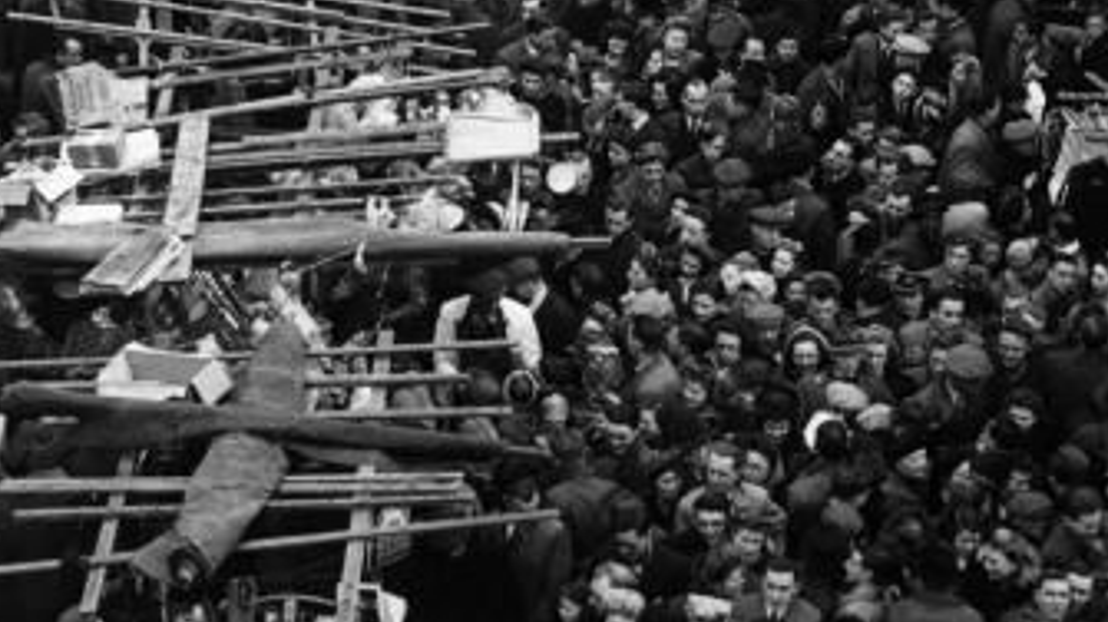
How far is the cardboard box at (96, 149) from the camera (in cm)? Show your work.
Endpoints: (62, 149), (123, 149)
Actual size ~ 25.2 cm
Size in pixels = 123 - 62 = 61 px
Focal length ~ 3340 px
Distance = focal length * actual size / size in pixels = 3340 * 25.2 / 61 = 1379.8 cm
